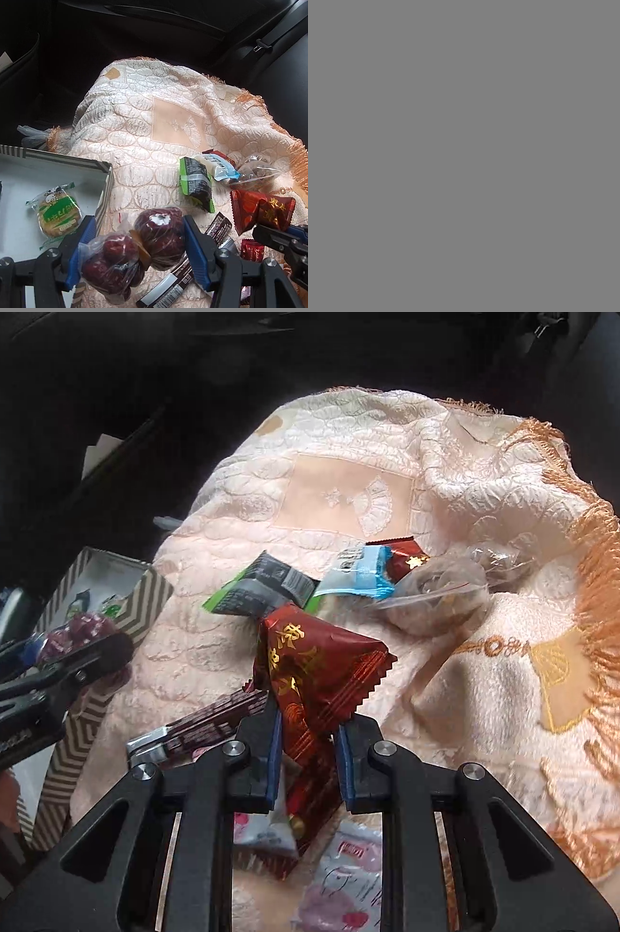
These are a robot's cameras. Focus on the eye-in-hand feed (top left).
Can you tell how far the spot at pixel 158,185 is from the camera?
8.0 inches
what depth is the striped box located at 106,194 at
6.5 inches
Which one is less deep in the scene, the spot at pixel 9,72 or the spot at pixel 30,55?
the spot at pixel 9,72
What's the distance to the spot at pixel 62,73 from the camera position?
21.6 inches
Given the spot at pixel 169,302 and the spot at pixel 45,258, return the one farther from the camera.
the spot at pixel 169,302
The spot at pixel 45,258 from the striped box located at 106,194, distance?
4.3 inches
